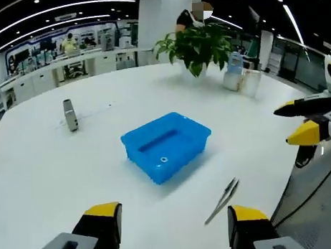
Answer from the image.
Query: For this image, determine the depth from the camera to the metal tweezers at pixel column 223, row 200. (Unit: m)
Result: 0.238
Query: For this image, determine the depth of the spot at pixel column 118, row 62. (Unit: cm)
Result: 337.6
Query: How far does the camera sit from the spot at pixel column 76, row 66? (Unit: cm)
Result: 374.2
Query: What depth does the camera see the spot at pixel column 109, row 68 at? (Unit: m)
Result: 2.337
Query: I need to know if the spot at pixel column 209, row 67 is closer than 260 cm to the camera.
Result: Yes
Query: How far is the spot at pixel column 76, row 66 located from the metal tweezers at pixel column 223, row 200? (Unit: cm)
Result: 486.1
